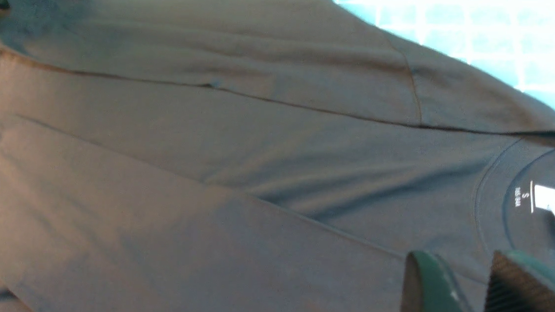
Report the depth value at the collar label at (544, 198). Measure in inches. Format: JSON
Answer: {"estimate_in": 14.9}
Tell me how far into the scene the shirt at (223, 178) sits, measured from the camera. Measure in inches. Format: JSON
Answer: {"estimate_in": 17.5}
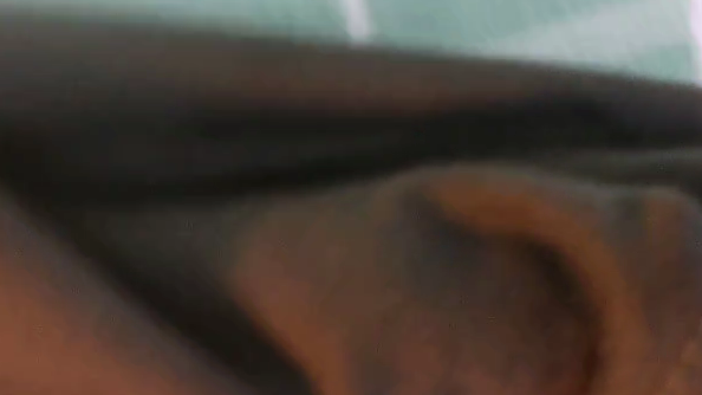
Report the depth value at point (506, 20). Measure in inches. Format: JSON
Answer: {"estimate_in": 5.3}
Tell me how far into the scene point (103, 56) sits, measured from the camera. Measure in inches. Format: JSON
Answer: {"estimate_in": 5.2}
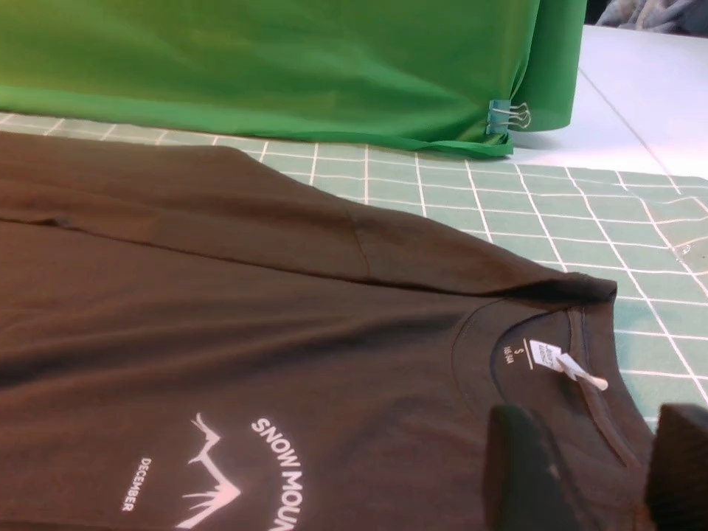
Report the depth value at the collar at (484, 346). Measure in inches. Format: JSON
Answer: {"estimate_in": 16.0}
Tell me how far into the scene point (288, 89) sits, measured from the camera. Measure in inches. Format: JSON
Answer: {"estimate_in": 25.4}
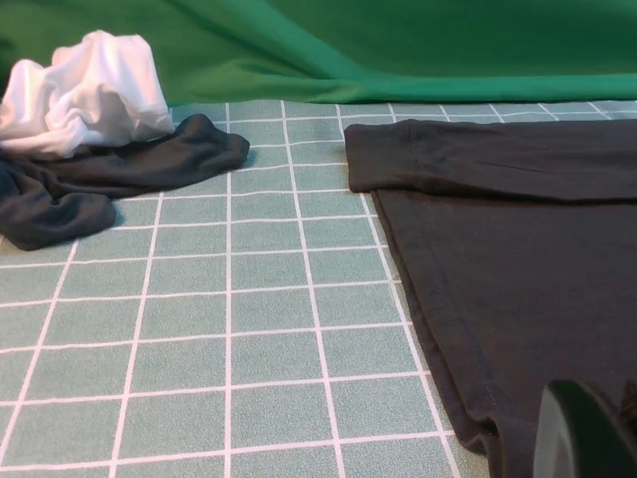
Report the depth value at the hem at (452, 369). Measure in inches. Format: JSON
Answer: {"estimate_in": 13.4}
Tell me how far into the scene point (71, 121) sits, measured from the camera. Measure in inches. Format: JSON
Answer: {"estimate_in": 18.8}
